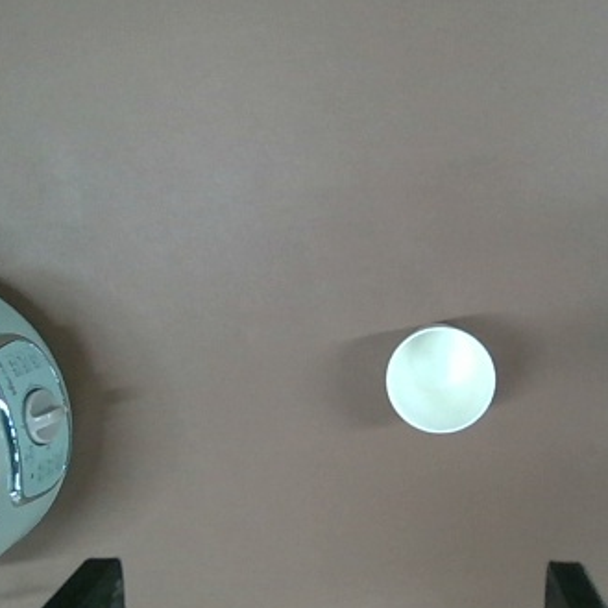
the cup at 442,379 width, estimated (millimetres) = 78
